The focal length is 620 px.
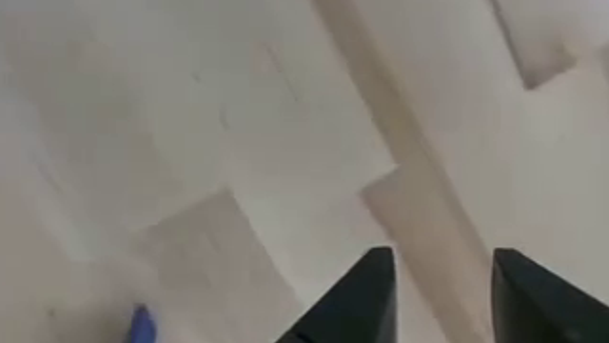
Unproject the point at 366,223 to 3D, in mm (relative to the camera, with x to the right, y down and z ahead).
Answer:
(19, 15, 184)

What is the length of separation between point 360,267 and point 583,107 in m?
0.12

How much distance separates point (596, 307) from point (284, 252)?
11.5cm

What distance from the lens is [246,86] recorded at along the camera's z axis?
170 mm

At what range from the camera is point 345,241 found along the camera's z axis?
184 millimetres

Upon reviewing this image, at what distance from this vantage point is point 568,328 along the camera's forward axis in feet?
0.23

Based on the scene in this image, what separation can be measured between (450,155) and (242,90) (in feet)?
0.20

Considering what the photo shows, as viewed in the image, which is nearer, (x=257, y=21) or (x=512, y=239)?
(x=257, y=21)

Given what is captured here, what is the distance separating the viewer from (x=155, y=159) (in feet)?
0.57

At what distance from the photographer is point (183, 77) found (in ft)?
0.55

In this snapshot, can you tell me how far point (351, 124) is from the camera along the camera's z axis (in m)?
0.18

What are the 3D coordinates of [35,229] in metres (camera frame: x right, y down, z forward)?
(-0.070, 0.015, 0.176)

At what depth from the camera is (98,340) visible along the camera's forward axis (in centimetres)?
18.3

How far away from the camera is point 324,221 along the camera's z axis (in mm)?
183

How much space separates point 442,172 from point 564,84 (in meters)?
0.04

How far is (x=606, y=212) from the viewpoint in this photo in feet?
0.61

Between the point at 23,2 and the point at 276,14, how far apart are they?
60 mm

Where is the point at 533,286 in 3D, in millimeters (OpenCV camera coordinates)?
(33, 16, 85)

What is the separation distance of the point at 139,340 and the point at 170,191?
4.2 cm
